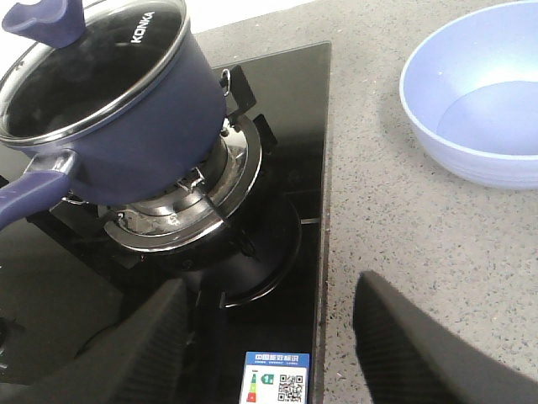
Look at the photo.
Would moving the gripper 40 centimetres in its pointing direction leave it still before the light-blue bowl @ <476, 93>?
No.
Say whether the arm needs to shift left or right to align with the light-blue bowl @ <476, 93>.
right
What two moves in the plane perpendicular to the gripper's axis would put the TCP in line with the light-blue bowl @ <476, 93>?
17.0 centimetres to the right, 2.8 centimetres up.
